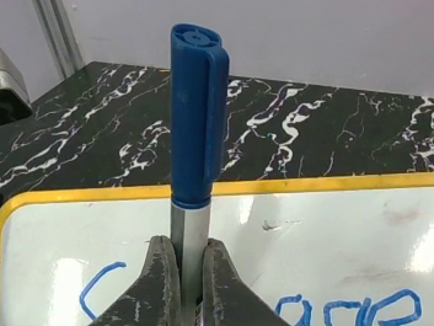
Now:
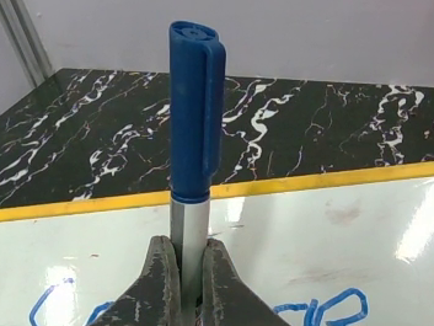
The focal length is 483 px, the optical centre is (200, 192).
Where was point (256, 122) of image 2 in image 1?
[287, 125]
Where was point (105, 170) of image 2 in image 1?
[134, 163]
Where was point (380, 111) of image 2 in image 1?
[413, 122]
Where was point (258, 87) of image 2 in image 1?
[290, 91]
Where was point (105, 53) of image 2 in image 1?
[136, 49]
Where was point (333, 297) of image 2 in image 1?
[387, 297]
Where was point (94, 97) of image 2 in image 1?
[123, 92]
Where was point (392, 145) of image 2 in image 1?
[425, 156]
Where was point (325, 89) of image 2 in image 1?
[357, 97]
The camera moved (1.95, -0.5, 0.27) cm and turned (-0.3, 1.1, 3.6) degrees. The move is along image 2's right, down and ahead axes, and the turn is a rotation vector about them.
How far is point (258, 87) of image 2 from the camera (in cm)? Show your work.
Same point in image 1: (290, 91)
Lens distortion: small
Without the rotation = (290, 91) rotated by (0.3, -1.1, -3.6) degrees = (274, 84)
Parallax in x = 274 - 258 = 16 px
Pixels from centre = 274 - 200 = 74 px
Depth = (focal length × move right - pixels from centre × move ahead) / parallax = (483 × 1.95 - 74 × 0.27) / 16 = (941.85 - 19.98) / 16 = 921.87 / 16 = 57.6 cm
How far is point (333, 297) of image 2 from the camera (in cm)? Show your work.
Same point in image 1: (387, 297)
Lens distortion: small
Without the rotation = (387, 297) rotated by (0.3, -1.1, -3.6) degrees = (382, 282)
Parallax in x = 382 - 333 = 49 px
Pixels from centre = 382 - 200 = 182 px
Depth = (focal length × move right - pixels from centre × move ahead) / parallax = (483 × 1.95 - 182 × 0.27) / 49 = (941.85 - 49.14) / 49 = 892.71 / 49 = 18.2 cm
